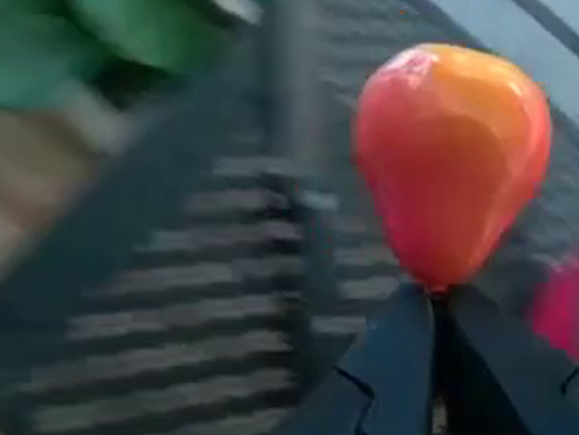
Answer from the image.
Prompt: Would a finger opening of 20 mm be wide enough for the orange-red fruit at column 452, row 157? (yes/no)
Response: no

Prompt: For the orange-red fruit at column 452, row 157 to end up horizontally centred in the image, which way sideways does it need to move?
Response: left

